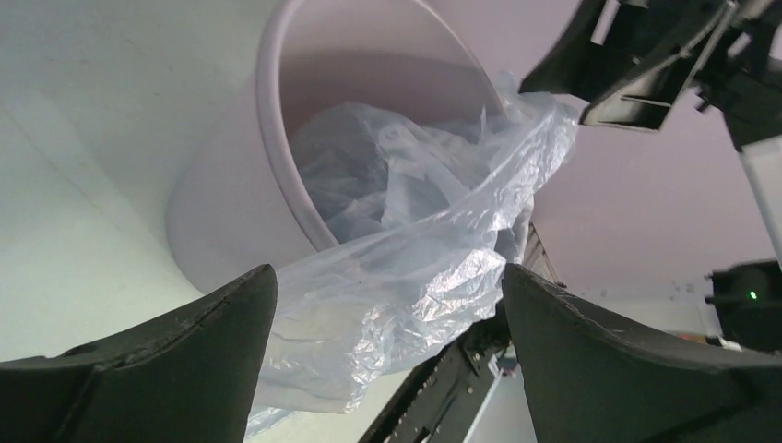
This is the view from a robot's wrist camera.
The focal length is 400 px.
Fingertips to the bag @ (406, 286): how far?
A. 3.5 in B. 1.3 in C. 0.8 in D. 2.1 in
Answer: D
